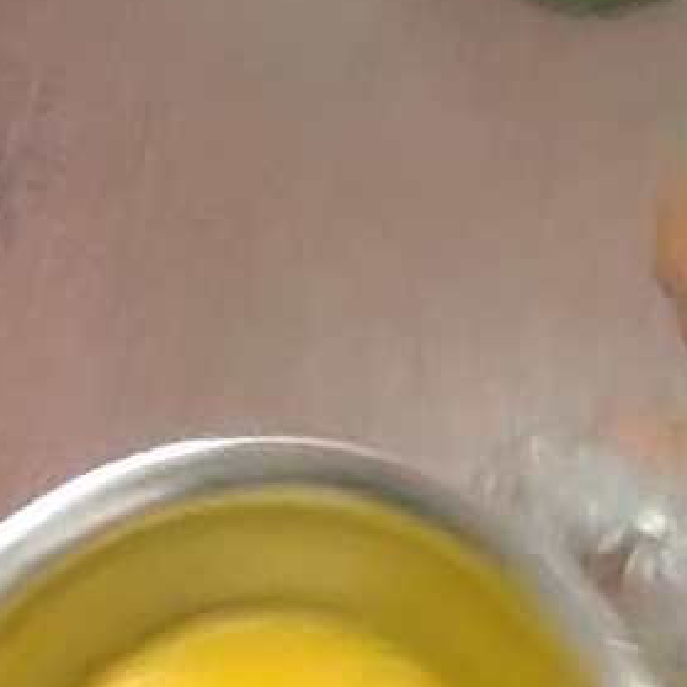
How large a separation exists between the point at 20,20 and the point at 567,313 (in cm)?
78.5

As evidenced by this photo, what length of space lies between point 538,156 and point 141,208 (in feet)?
1.553

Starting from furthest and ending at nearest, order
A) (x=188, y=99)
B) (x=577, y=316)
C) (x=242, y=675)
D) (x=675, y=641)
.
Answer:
(x=188, y=99)
(x=577, y=316)
(x=675, y=641)
(x=242, y=675)

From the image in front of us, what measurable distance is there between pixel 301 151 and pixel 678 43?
0.466 meters

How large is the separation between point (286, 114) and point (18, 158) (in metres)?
0.328

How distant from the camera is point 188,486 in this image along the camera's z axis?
1.824 ft

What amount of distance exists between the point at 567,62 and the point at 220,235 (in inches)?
17.98

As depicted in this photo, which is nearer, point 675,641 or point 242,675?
point 242,675

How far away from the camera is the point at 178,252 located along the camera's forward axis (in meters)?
1.666

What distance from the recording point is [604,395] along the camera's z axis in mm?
1472

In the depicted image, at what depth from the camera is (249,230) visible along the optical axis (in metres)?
1.656

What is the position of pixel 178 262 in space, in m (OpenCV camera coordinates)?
(-0.188, -0.094, 1.660)

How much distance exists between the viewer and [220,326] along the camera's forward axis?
5.284ft

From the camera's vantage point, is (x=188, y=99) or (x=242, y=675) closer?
(x=242, y=675)

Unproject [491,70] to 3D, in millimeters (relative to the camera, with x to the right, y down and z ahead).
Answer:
(176, -326, 1668)

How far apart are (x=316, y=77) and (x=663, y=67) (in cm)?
41.8

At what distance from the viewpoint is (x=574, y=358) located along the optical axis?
1498 mm

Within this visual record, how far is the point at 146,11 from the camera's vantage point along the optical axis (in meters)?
1.804

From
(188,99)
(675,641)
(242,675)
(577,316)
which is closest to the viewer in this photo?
(242,675)

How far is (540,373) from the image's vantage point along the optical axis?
149.9 cm

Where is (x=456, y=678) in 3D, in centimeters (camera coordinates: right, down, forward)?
(5.1, 15.1, 63.8)

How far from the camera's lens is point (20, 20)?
1.793 meters
